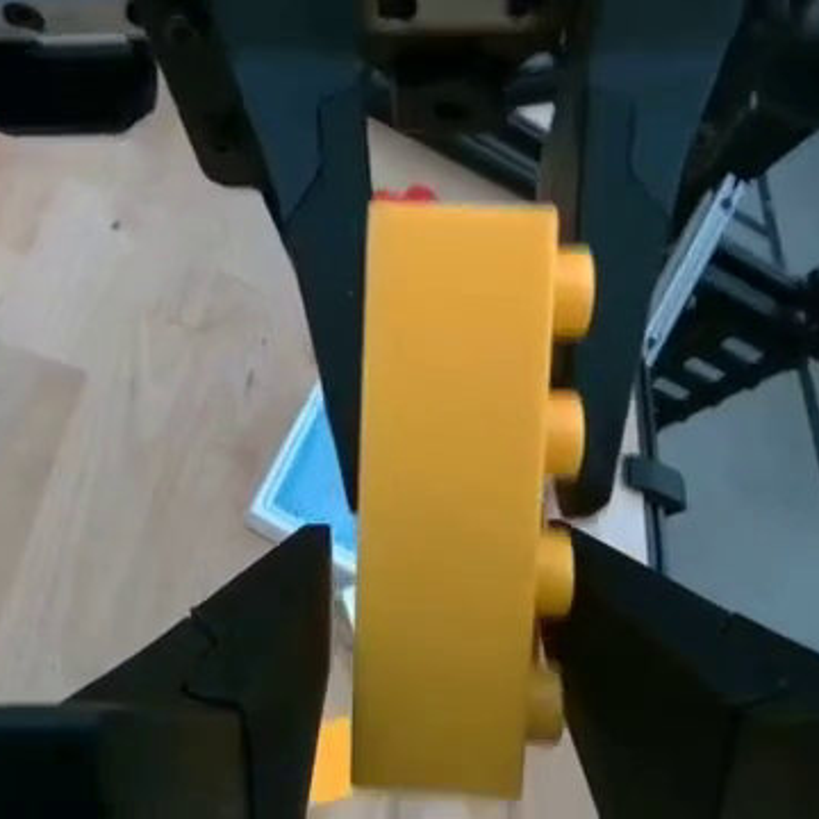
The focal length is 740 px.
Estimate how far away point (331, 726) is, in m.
0.310
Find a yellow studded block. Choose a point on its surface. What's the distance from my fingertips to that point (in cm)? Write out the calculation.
Where the fingertips would meet: at (426, 546), depth ≈ 11.0 cm
Yellow studded block: at (481, 294), depth ≈ 7.5 cm
Ahead = object depth − fingertip depth = 7.5 − 11.0 = -3.5 cm
Right of the fingertips ≈ 0.2 cm
Down from the fingertips ≈ -3.1 cm
Straight-line distance = √(ahead² + right² + down²) = √((-3.5)² + 0.2² + (-3.1)²) = 4.7 cm
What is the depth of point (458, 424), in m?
0.076
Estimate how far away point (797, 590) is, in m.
2.000
